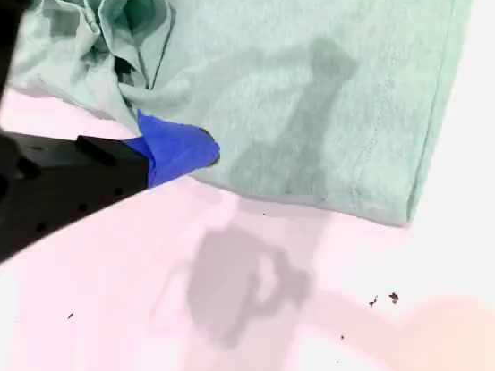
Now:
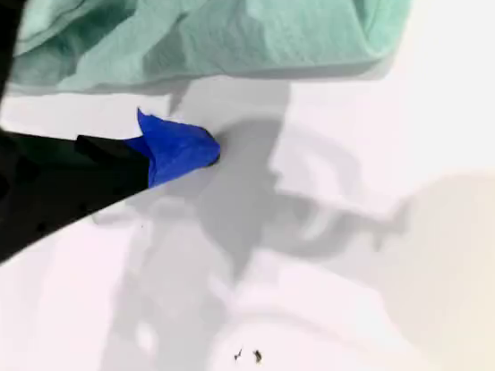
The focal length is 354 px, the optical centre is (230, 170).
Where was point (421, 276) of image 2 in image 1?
out of view
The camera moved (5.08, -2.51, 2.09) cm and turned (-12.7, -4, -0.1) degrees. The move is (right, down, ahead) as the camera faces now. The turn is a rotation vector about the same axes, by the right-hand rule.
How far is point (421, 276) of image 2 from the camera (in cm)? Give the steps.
In image 1: out of view, so can't triangulate
Depth by eye ≈ 6.5 cm
